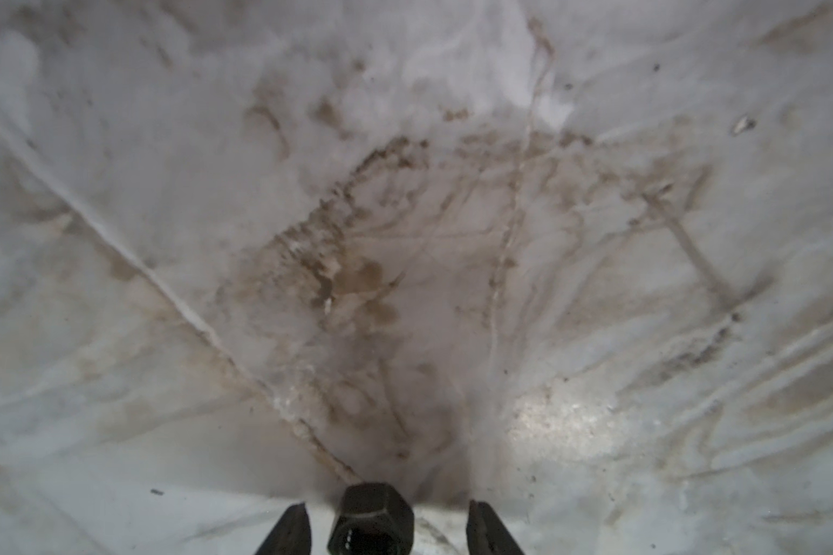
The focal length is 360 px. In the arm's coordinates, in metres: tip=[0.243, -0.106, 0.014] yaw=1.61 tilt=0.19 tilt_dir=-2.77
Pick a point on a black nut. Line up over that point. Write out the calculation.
Black nut: pixel (371, 536)
Spot straight below the gripper: (389, 532)
Error right in the picture ~ -0.004 m
Error up in the picture ~ -0.005 m
Picture right, in the arm's axes = (cos(yaw), sin(yaw)) = (cos(1.61), sin(1.61)) = (-0.039, 0.999)
Picture up, in the arm's axes = (-sin(yaw), cos(yaw)) = (-0.999, -0.039)
Move = error right * picture right + error up * picture up = -0.004 * (-0.039, 0.999) + (-0.005) * (-0.999, -0.039) = (0.005, -0.004) m
Goal = tip + move = (0.243, -0.106) + (0.005, -0.004) = (0.248, -0.110) m
Length of the move = sqrt(0.005**2 + (-0.004)**2) = 0.006 m
Already lined up (within 0.02 m)? 0.006 < 0.02, so yes
